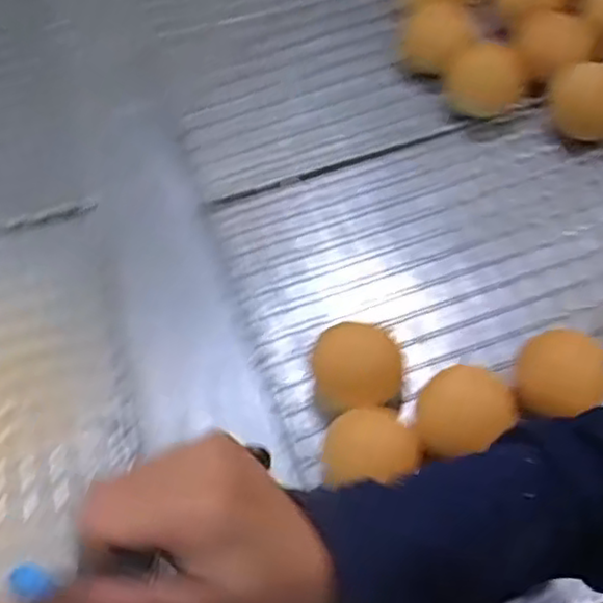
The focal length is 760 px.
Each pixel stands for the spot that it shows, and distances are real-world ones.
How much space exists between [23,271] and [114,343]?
0.114 meters

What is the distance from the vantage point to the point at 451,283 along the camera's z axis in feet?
2.293

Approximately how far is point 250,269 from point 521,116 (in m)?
0.314

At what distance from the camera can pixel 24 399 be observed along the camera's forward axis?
0.658 metres

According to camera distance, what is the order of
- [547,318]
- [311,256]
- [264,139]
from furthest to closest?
[264,139], [311,256], [547,318]

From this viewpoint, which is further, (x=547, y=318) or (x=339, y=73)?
(x=339, y=73)

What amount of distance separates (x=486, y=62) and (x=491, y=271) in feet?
0.832

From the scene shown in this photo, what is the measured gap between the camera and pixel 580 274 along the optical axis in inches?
27.19

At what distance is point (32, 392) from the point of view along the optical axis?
66.1 centimetres

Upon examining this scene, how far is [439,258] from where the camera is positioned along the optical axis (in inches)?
28.00

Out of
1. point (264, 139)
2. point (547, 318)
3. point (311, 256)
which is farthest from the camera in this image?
point (264, 139)

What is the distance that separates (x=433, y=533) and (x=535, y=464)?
0.061 m

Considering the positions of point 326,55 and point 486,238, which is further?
point 326,55

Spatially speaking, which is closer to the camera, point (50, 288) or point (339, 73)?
point (50, 288)

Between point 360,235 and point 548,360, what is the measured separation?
223 millimetres

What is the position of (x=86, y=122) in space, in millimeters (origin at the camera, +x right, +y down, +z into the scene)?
(-227, -186, 854)

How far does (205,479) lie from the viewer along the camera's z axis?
26.6cm

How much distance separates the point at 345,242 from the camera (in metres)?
0.741

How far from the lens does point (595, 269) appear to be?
0.690 meters

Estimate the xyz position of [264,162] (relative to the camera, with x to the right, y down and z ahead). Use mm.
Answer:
(-36, -138, 803)

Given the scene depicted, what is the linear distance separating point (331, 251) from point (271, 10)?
0.349 metres

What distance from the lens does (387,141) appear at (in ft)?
2.591

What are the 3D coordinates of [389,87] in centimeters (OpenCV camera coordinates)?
(9.4, -22.2, 84.3)
